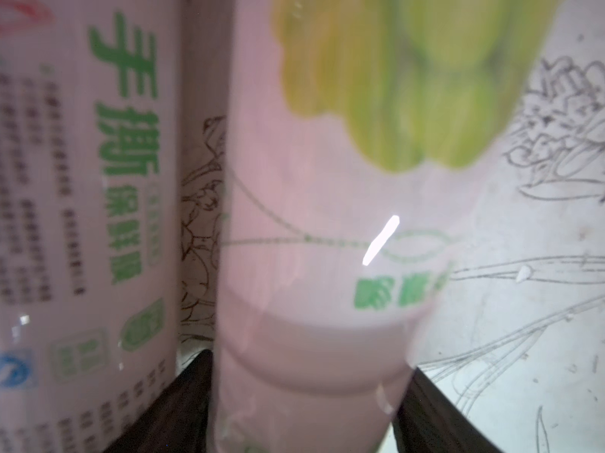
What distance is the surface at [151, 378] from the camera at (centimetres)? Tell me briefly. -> The depth of the surface at [151, 378] is 7.3 centimeters.
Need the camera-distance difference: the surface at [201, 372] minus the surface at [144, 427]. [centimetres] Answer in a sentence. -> The additional distance from the camera to the surface at [201, 372], beyond the surface at [144, 427], is 2.0 centimeters.
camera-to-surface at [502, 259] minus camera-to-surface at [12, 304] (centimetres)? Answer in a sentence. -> The surface at [502, 259] sits deeper in the scene than the surface at [12, 304], by 3.8 centimeters.
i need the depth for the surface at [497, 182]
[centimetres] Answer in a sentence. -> The distance from the camera to the surface at [497, 182] is 7.4 centimeters.
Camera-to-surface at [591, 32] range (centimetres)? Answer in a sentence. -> The z-distance from the camera to the surface at [591, 32] is 6.0 centimeters.
